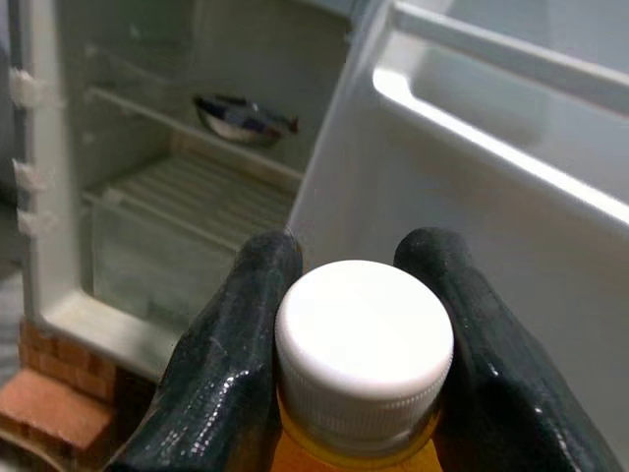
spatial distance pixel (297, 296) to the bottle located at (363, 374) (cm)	1.8
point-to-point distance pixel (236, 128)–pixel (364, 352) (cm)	53.7
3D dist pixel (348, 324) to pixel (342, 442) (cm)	1.8
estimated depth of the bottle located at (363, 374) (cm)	5.7
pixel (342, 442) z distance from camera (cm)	6.2
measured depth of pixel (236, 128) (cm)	55.8
